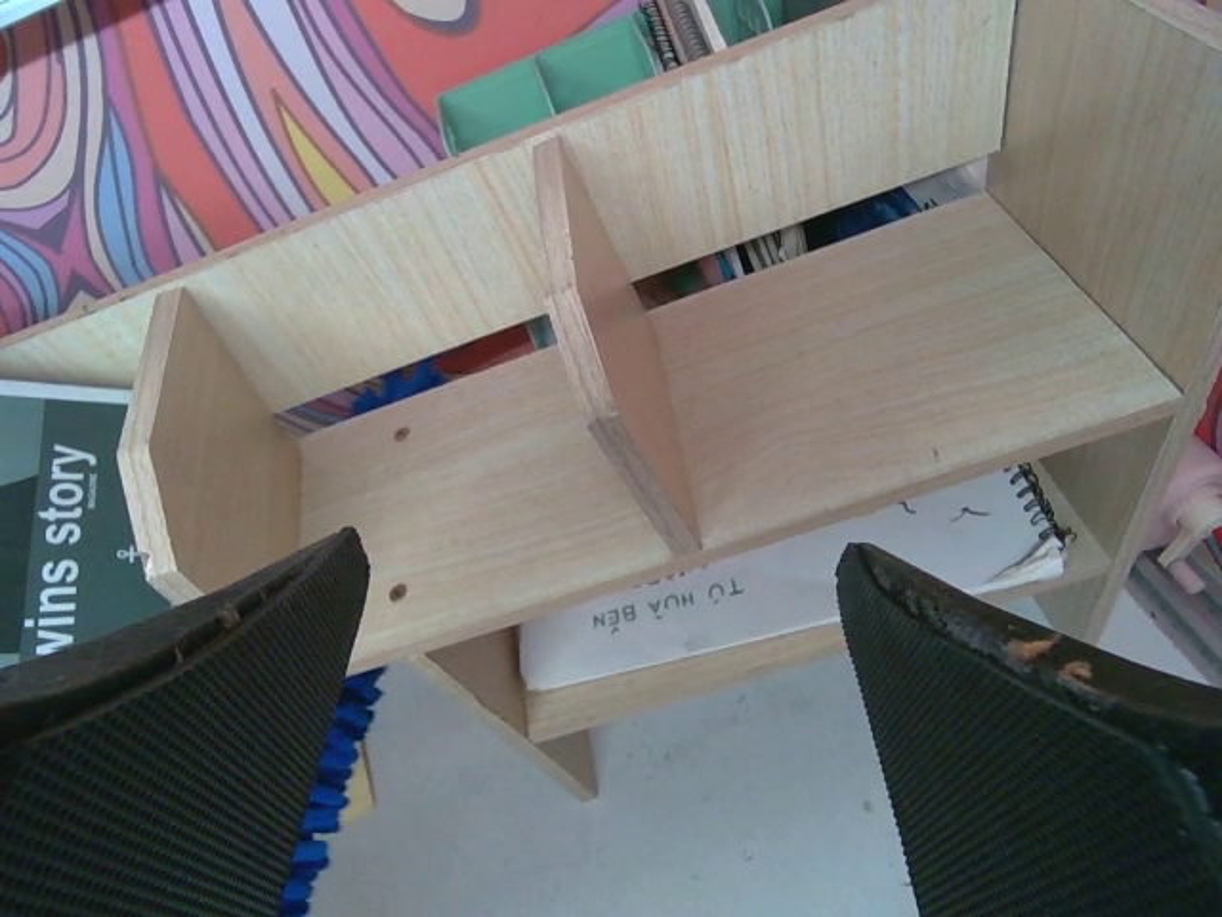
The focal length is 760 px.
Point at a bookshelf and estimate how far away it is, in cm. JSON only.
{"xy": [1028, 319], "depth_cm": 31.2}
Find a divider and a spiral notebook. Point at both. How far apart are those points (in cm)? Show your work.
Divider: pixel (604, 329), depth: about 25.3 cm
Spiral notebook: pixel (986, 535), depth: about 37.5 cm
Gap across the image: about 20.6 cm
Depth gap = 37.5 - 25.3 = 12.2 cm
Straight-line distance = sqrt(gap across the image^2 + depth gap^2) = sqrt(20.6^2 + 12.2^2) = 23.9 cm
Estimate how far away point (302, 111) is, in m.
0.579
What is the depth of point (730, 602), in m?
0.400
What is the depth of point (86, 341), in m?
0.332
